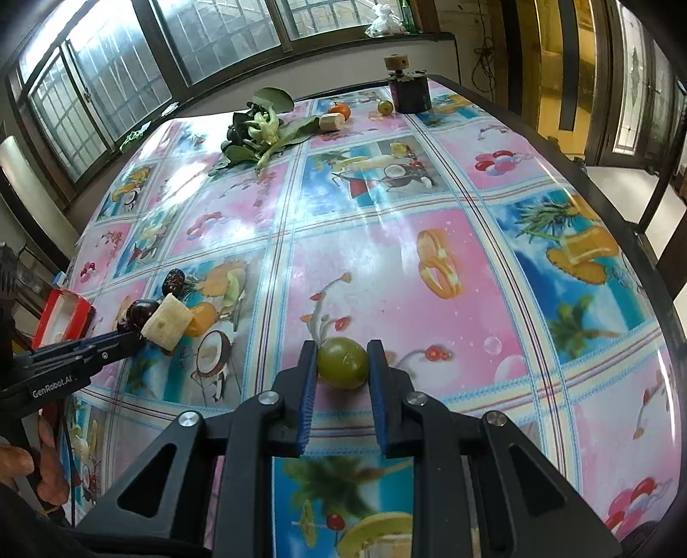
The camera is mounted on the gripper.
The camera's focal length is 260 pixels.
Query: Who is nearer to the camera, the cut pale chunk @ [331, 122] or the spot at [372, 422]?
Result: Going with the spot at [372, 422].
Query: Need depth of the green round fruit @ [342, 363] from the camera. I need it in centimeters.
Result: 10.5 cm, roughly.
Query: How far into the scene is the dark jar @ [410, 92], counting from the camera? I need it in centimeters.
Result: I'd say 28.6 cm.
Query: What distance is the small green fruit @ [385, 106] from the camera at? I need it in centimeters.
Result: It's 31.2 cm away.
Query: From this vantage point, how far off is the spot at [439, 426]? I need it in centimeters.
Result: Around 6.2 cm.
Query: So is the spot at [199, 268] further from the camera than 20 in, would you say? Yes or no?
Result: No.
